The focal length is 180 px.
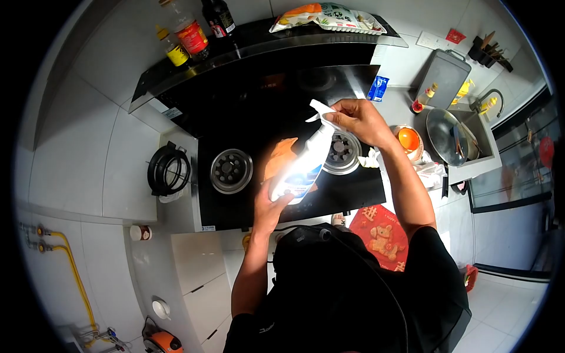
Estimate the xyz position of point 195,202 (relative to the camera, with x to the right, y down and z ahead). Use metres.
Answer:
(-0.475, 0.099, 0.803)

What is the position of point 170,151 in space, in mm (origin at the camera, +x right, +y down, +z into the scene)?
(-603, -155, 749)

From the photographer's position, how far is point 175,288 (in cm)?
80.5

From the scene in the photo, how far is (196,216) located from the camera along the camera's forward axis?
0.790 meters

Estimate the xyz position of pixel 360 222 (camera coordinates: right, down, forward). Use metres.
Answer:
(0.609, 0.352, 1.479)

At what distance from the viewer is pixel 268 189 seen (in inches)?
17.64

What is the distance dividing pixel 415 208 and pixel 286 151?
54.8cm

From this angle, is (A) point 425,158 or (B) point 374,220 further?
(B) point 374,220

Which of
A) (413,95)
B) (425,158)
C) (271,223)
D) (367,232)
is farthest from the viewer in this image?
(367,232)

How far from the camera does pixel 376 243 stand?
4.667 ft

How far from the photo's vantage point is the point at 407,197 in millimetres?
336

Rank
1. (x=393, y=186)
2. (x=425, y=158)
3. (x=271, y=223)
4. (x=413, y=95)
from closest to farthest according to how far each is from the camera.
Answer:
(x=393, y=186) → (x=271, y=223) → (x=425, y=158) → (x=413, y=95)

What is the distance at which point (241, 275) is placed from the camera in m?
0.407

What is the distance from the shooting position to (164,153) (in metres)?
0.752

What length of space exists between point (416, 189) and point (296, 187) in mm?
283

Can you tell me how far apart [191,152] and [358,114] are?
859 millimetres

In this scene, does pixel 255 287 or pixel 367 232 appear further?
pixel 367 232

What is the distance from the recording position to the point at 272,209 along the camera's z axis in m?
0.434

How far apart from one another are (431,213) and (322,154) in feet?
1.003

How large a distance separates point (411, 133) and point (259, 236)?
760 millimetres

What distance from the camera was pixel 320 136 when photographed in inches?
14.34

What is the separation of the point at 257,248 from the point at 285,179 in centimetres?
18.3
